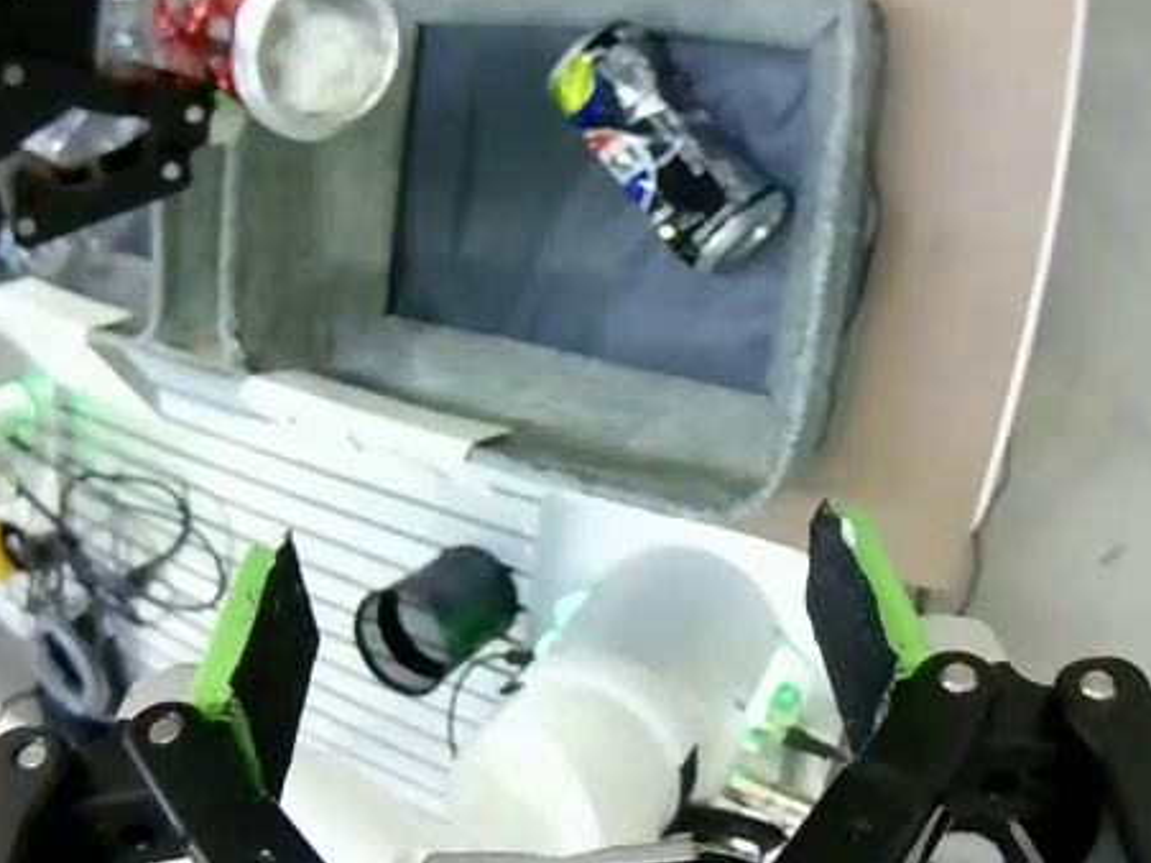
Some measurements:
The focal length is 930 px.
What's the real length of the dark blue-black can seen at (667,149), longest dimension?
1. 0.217 m
2. 0.119 m
2

Which one is farther, camera-wise: the crushed red can seen at (253,29) or the dark blue-black can seen at (667,149)?
1. the dark blue-black can
2. the crushed red can
1

